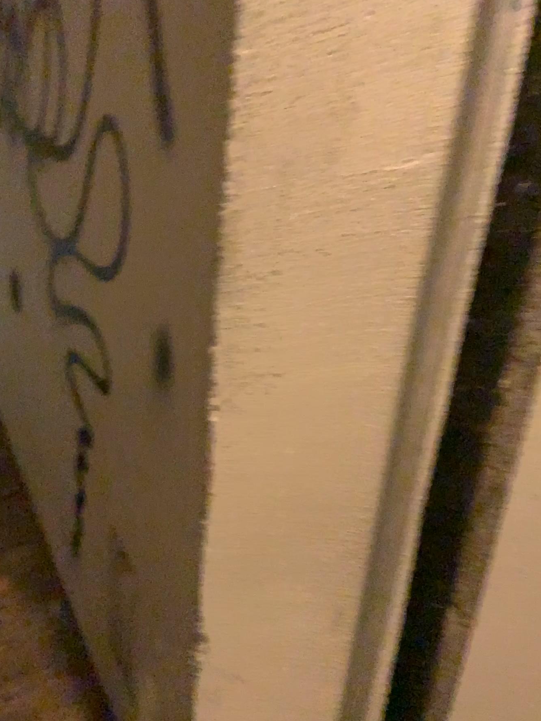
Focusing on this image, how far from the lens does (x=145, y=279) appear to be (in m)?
0.94

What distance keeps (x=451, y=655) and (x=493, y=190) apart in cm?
75

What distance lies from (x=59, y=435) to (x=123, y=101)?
4.09ft

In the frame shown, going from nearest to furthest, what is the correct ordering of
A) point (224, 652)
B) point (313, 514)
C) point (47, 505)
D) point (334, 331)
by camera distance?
point (334, 331), point (313, 514), point (224, 652), point (47, 505)

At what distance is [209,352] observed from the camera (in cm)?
76

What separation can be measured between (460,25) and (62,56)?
106 cm

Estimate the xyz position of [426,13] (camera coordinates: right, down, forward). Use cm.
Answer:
(15, -34, 62)

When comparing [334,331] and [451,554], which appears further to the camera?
[451,554]

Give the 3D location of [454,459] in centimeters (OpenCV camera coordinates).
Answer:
(26, 14, 94)

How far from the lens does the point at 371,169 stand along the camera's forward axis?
2.20 feet

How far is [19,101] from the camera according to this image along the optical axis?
1620mm

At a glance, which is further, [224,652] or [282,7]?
[224,652]

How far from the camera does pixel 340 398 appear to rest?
78 cm

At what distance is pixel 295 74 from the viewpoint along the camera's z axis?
62cm

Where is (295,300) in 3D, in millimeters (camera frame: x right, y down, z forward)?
(27, -66, 715)

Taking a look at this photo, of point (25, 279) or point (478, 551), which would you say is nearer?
point (478, 551)

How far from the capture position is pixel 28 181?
1.73 meters

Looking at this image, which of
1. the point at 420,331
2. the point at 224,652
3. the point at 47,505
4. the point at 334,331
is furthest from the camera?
the point at 47,505

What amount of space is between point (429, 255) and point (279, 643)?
0.56 m

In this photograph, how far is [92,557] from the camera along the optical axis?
141 cm

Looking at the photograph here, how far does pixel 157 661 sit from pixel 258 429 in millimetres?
529

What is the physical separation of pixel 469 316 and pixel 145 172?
470mm

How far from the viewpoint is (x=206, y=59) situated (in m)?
0.69
